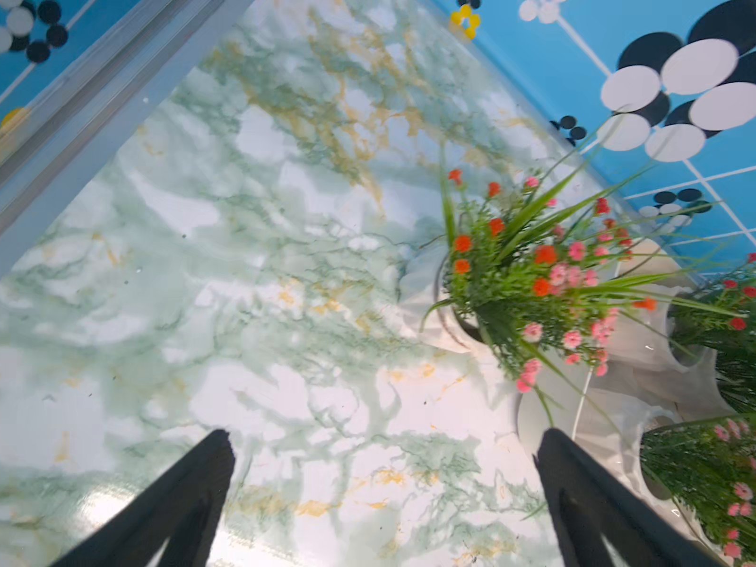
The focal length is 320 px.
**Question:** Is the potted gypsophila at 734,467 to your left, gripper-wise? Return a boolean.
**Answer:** False

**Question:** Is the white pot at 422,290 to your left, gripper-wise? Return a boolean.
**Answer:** False

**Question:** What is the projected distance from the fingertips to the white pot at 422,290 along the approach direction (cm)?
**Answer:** 15.7 centimeters.

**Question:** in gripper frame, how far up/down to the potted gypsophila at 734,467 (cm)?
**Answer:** 16.1 centimeters down.

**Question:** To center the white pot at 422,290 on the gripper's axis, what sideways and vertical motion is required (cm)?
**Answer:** 3.6 centimeters right, 4.2 centimeters down.

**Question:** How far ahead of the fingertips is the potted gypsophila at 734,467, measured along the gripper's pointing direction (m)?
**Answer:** 0.095 meters.

